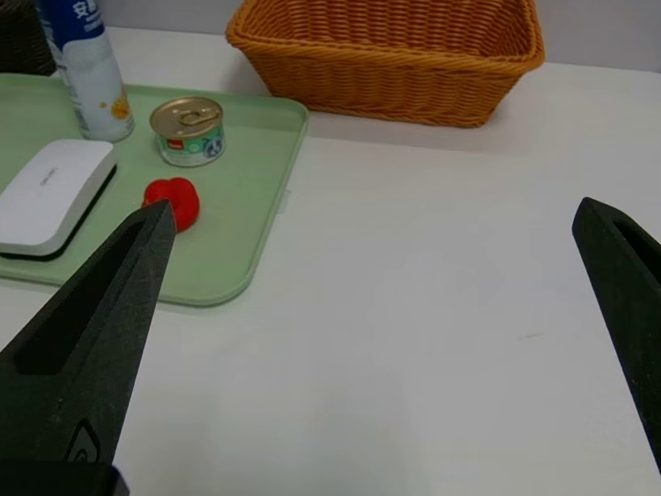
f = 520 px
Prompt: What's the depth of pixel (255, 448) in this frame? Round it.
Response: 12 inches.

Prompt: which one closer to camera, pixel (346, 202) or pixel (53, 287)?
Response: Pixel (53, 287).

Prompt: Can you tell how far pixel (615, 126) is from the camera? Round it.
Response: 21 inches.

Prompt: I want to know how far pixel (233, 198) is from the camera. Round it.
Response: 17 inches.

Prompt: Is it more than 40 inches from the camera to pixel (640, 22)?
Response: Nope.

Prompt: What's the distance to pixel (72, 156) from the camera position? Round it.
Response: 17 inches.

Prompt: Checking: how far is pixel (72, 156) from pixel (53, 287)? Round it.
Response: 5 inches.

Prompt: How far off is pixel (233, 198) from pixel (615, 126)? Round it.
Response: 15 inches.

